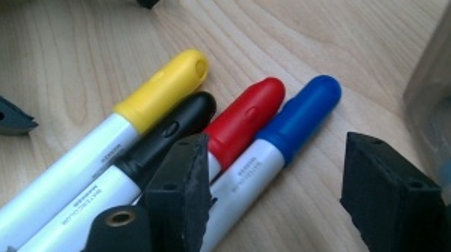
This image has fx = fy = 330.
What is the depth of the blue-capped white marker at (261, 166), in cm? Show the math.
Actual size ≈ 1.5 cm
Endpoints: (243, 151), (274, 178)
Size in the image = √((274 − 243)² + (178 − 151)²) = 41 px
Distance from the camera = focal length × actual size / size in the image = 330 × 1.5 / 41 = 12.1 cm
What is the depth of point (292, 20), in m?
0.181
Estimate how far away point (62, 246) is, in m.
0.097
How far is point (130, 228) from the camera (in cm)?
6.3
